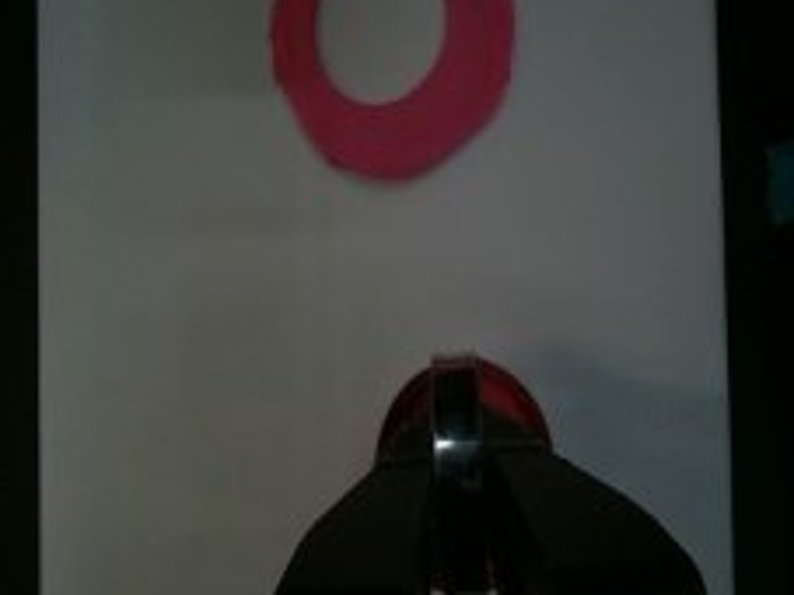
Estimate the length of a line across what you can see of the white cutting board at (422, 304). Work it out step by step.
True size ~ 25.0 cm
Endpoints: (44, 308), (722, 302)
Size in the image = sqrt((722 - 44)**2 + (308 - 302)**2) = 678 px
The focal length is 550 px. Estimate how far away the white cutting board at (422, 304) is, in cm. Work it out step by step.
Depth = focal length * true size / size in the image = 550 * 25.0 / 678 = 20.3 cm
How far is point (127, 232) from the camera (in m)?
0.20
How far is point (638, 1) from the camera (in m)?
0.20
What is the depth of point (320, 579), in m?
0.08
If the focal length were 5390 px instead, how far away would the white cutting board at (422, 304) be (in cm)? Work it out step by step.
Depth = focal length * true size / size in the image = 5390 * 25.0 / 678 = 198.7 cm
